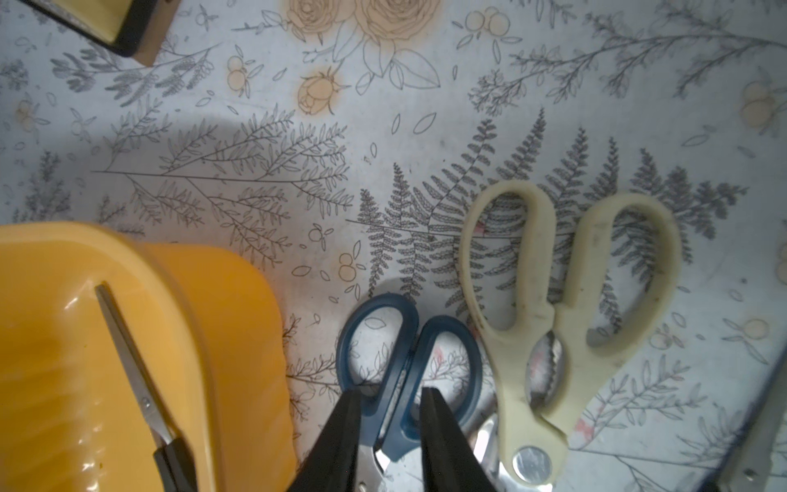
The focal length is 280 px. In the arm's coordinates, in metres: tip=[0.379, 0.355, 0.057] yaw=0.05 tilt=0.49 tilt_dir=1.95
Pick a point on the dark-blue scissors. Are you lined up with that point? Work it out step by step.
Dark-blue scissors: pixel (412, 336)
Going straight down, the gripper lands at: (403, 364)
Error right in the image ≈ 0.004 m
Error up in the image ≈ 0.012 m
Image right, in the arm's axes = (cos(yaw), sin(yaw)) = (cos(0.05), sin(0.05)) = (0.999, 0.050)
Image up, in the arm's axes = (-sin(yaw), cos(yaw)) = (-0.050, 0.999)
Move = error right × image right + error up × image up = 0.004 × (0.999, 0.050) + 0.012 × (-0.050, 0.999) = (0.003, 0.012) m
New position = tip + move = (0.379, 0.355) + (0.003, 0.012) = (0.382, 0.367) m
Distance to move = √(0.003² + 0.012²) = 0.012 m
Lined up (within 0.02 m)? 0.012 < 0.02, so yes
